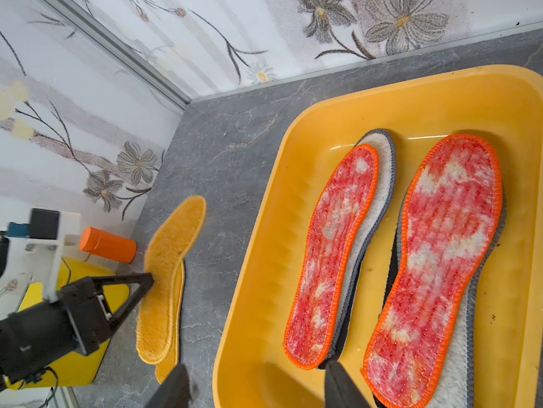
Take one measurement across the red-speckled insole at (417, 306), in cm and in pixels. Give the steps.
True size ≈ 24.1 cm
Edge pixels: (383, 403), (478, 137)
Size in pixels = sqrt((478 - 383)^2 + (403 - 137)^2) = 282 px
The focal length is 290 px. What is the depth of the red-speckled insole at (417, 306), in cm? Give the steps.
Depth = focal length * true size / size in pixels = 290 * 24.1 / 282 = 24.8 cm
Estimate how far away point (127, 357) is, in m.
0.569
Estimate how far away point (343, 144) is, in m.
0.379
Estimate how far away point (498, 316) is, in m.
0.235
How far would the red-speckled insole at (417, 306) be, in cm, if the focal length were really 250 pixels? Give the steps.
Depth = focal length * true size / size in pixels = 250 * 24.1 / 282 = 21.4 cm
